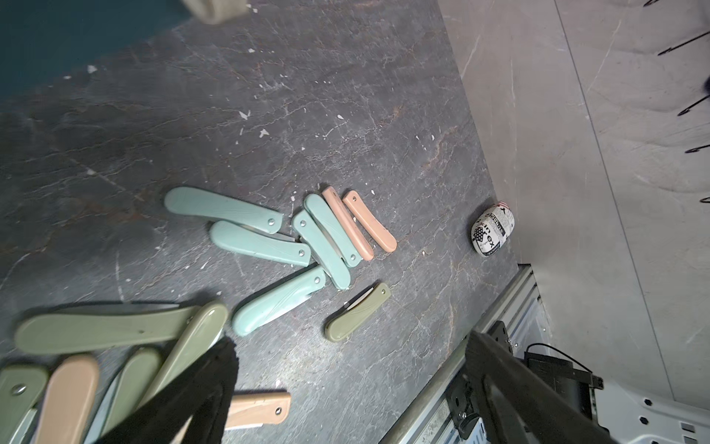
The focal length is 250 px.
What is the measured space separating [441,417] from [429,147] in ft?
1.279

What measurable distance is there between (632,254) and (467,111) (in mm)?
415

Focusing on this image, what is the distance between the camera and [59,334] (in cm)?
15.8

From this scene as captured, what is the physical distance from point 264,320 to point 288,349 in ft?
0.134

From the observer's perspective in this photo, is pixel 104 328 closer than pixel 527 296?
Yes

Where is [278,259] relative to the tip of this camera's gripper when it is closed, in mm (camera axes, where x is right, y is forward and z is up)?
(-75, 151, 7)

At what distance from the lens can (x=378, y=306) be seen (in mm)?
320

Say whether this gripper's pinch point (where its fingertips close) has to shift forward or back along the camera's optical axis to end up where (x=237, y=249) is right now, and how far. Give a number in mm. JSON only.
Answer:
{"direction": "forward", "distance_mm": 131}

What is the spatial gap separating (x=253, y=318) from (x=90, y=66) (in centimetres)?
22.9

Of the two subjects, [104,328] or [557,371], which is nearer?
[104,328]

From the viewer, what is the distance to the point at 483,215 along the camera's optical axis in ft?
1.603

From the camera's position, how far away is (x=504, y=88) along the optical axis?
0.558 meters

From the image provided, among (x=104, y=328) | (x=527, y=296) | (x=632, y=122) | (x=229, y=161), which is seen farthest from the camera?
(x=527, y=296)

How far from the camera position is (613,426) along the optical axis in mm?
261

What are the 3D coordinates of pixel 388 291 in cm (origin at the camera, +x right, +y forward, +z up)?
(4.4, 32.2, -9.5)

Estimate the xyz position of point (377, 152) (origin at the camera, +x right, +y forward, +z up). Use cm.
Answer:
(3.4, 36.5, 8.3)

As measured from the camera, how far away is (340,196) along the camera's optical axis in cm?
31.6

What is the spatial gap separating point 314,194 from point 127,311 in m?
0.180

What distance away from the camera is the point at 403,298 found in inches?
13.72

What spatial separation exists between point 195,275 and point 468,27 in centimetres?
70.4

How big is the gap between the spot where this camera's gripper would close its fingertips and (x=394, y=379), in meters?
0.269

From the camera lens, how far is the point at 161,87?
0.219 m

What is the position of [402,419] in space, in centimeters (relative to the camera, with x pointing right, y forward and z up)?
(6.0, 31.2, -24.3)

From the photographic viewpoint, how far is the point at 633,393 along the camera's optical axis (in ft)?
0.882

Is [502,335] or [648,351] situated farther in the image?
[648,351]

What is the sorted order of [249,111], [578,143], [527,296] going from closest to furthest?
[249,111], [578,143], [527,296]

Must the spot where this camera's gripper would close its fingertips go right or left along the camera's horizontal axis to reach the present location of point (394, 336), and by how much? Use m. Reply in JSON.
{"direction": "right", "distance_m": 0.053}
